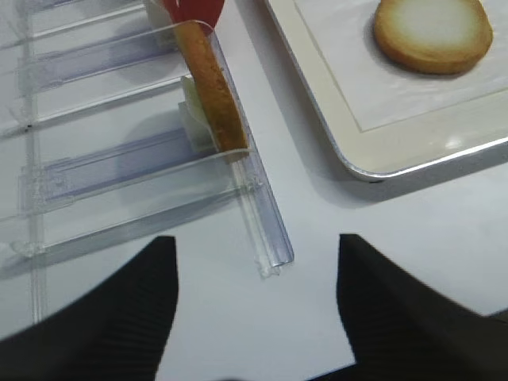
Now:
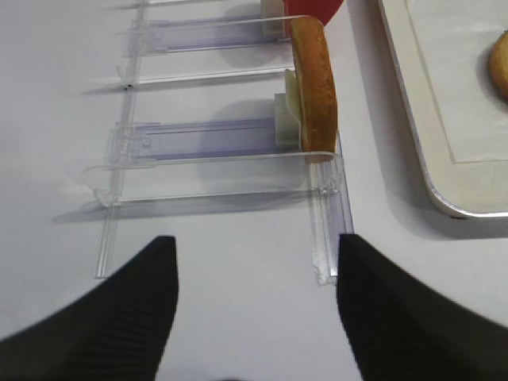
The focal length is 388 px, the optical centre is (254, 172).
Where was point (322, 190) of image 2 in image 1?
[248, 186]
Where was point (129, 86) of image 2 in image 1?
[29, 127]
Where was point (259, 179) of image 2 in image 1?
[185, 190]
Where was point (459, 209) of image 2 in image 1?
[372, 174]
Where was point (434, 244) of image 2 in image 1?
[359, 212]
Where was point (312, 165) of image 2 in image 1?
[233, 164]
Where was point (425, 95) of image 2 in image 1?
[323, 74]
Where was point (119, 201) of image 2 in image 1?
[42, 248]
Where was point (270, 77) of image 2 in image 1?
[175, 87]
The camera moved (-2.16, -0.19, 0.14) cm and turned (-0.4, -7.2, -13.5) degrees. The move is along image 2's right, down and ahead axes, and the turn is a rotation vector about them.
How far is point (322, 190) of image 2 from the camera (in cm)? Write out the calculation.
Same point in image 1: (248, 186)
Lens distortion: small
With the camera's turn undone = (248, 186) rotated by (0.4, 7.2, 13.5) degrees = (294, 187)
Shift in x = 294 - 322 = -28 px
Pixels from centre = 294 - 254 = 40 px
Depth = (focal length * move right - pixels from centre * move ahead) / shift = (388 * (-2.16) - 40 * 0.14) / (-28) = (-838.08 - 5.6) / (-28) = -843.68 / (-28) = 30.1 cm
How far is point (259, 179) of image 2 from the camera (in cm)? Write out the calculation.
Same point in image 1: (185, 190)
Lens distortion: small
With the camera's turn undone = (185, 190) rotated by (0.4, 7.2, 13.5) degrees = (232, 176)
Shift in x = 232 - 259 = -27 px
Pixels from centre = 232 - 254 = -22 px
Depth = (focal length * move right - pixels from centre * move ahead) / shift = (388 * (-2.16) - (-22) * 0.14) / (-27) = (-838.08 - (-3.08)) / (-27) = -835 / (-27) = 30.9 cm
